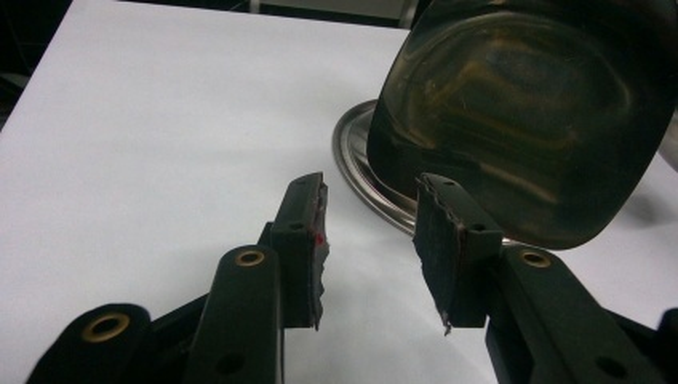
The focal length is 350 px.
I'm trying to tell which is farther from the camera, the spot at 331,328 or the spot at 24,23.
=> spot at 24,23
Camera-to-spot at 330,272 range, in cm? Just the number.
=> 15
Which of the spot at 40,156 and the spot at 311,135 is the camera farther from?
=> spot at 311,135
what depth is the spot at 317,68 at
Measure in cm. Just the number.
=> 28
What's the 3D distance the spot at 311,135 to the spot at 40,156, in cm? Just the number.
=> 13
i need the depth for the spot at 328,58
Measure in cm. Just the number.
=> 30
